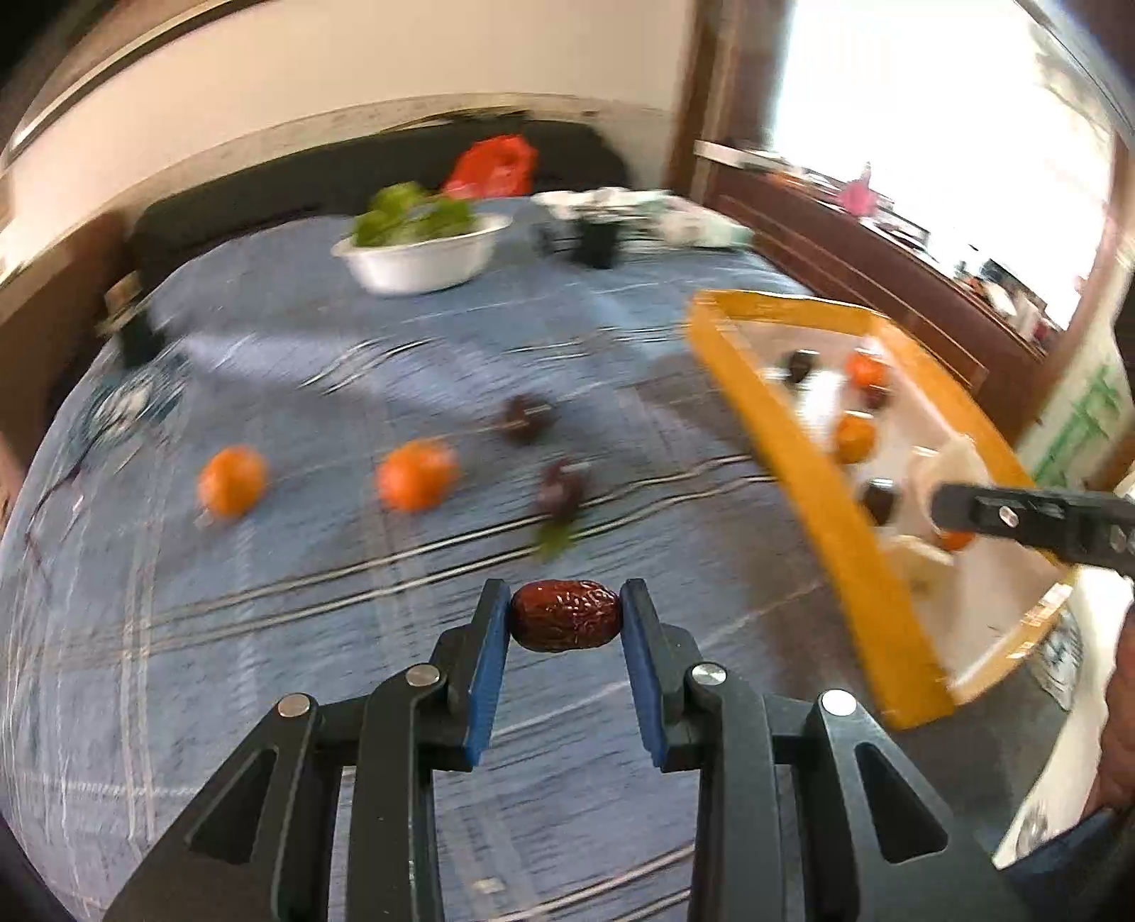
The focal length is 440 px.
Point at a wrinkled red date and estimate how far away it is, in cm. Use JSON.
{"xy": [553, 615], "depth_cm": 10.9}
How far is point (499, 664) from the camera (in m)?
0.095
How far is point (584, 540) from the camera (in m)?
0.199
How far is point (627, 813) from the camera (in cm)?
11.7
